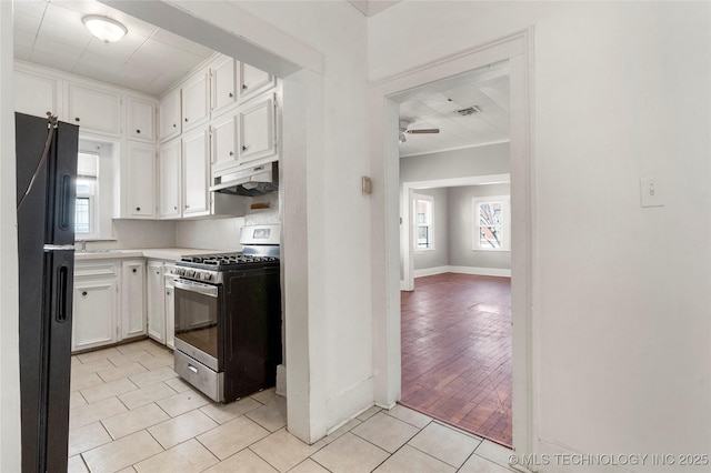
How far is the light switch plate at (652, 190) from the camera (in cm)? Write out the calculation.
Edge pixels: (651, 177), (651, 207)
Real size ~ 12.3 cm
Size in the image = 207 - 177 = 30 px
Focal length ~ 330 px
Distance = focal length * real size / size in the image = 330 * 12.3 / 30 = 135.3 cm
